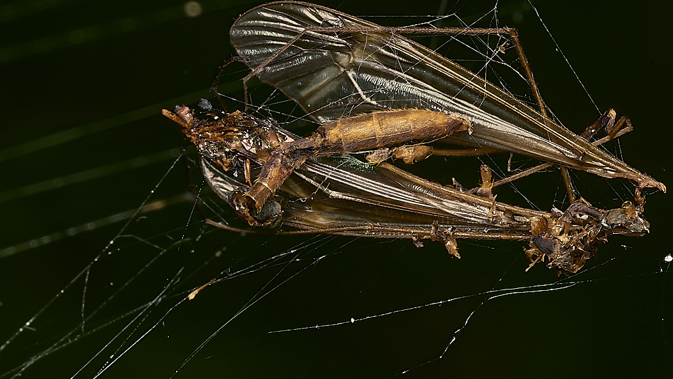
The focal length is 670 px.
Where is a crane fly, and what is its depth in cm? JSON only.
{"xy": [382, 197], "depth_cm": 2.7}
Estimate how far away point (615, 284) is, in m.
0.029
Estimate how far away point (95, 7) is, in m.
0.029
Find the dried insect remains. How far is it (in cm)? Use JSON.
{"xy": [393, 124], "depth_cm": 2.6}
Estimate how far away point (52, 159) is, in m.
0.030
